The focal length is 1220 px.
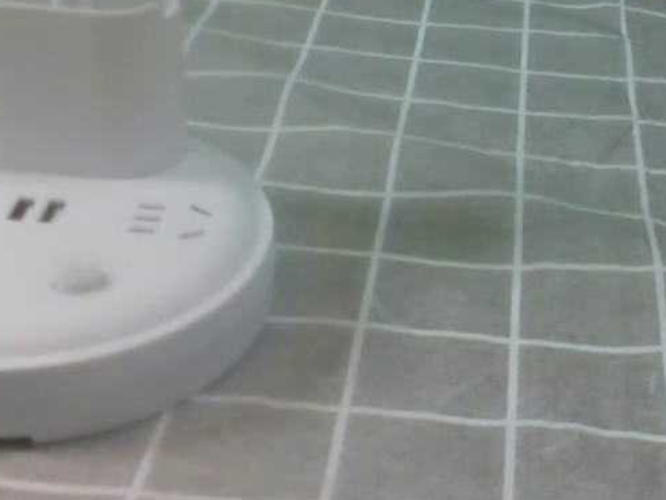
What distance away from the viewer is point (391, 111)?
1.632ft

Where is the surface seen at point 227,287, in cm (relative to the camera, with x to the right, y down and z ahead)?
(-2.9, 1.1, 35.7)

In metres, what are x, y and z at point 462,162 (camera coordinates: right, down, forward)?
(0.049, -0.033, 0.466)

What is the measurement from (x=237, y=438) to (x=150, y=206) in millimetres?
81

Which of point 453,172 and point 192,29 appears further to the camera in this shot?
point 192,29

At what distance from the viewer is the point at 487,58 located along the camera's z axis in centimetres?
54.3

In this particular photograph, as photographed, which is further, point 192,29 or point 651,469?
point 192,29

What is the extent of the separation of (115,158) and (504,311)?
5.12 inches

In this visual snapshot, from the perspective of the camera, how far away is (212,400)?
354mm

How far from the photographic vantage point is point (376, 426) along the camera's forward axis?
34.7 centimetres

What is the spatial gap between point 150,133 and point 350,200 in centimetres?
8.2

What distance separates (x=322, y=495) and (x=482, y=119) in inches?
8.52

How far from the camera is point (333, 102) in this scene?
501 mm

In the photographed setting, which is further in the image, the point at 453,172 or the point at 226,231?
the point at 453,172

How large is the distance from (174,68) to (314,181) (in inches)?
3.22

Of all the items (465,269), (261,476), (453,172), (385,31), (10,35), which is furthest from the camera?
(385,31)

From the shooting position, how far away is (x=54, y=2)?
1.255 feet

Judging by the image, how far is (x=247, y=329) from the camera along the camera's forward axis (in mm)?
368

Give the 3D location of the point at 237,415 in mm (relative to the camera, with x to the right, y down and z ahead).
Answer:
(-26, 46, 349)

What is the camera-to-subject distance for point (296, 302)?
0.392 metres

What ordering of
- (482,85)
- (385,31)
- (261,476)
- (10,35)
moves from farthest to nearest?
1. (385,31)
2. (482,85)
3. (10,35)
4. (261,476)

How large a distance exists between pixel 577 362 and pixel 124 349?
13.4 centimetres

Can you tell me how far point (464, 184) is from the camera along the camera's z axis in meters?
0.453
